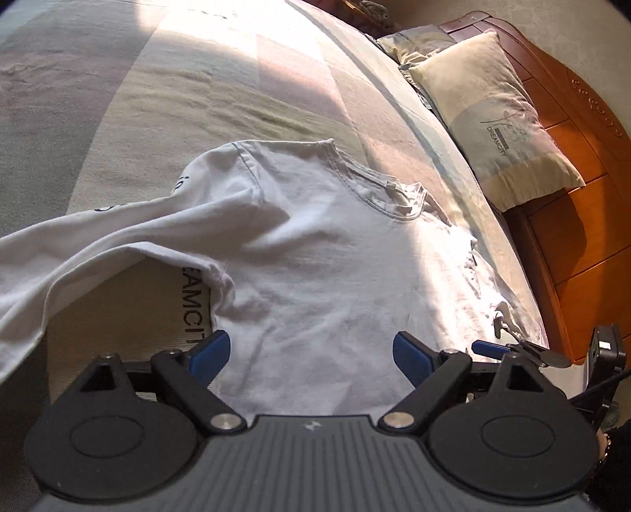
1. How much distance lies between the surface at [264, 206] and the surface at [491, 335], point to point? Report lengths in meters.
0.413 m
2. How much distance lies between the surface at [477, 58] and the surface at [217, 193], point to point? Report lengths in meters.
1.037 m
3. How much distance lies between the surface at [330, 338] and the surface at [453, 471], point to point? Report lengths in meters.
0.201 m
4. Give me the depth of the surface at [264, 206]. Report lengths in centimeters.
25.2 cm
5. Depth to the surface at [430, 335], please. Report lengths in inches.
12.7 in
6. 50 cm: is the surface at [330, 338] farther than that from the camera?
nope
